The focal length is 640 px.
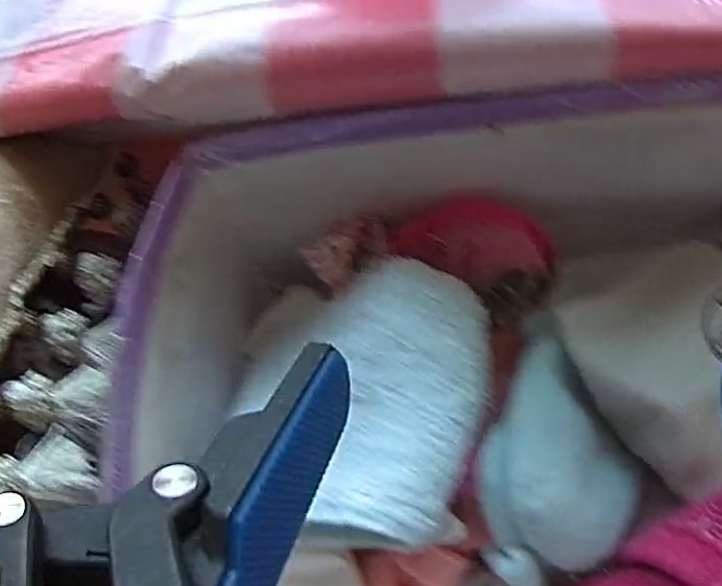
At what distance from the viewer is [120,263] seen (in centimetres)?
23.2

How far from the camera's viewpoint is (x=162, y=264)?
209 mm

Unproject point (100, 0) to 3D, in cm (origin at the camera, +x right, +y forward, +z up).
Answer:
(-11.2, 22.6, 10.9)

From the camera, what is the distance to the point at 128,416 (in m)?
0.183

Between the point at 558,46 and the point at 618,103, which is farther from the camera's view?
the point at 618,103

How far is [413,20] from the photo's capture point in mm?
192

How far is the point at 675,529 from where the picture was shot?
7.82 inches

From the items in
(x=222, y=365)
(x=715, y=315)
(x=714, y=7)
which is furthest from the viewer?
(x=222, y=365)

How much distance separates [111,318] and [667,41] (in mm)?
214

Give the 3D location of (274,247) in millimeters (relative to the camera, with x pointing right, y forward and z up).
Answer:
(-37, 273, 18)

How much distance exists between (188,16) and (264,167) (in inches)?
2.44

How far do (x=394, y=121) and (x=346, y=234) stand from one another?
6.1 cm

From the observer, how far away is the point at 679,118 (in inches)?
8.41

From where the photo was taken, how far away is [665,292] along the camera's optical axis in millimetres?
229

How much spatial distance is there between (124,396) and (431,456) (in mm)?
93

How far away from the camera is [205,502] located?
0.082m

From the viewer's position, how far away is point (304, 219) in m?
0.261

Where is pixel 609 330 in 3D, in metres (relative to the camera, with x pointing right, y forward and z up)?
(0.090, 0.223, -0.015)

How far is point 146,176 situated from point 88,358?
9.5cm

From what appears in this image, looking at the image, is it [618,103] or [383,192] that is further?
[383,192]

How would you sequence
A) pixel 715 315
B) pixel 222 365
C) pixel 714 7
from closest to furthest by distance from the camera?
pixel 714 7, pixel 715 315, pixel 222 365

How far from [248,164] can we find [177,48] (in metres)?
0.049

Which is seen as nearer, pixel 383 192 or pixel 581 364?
pixel 581 364
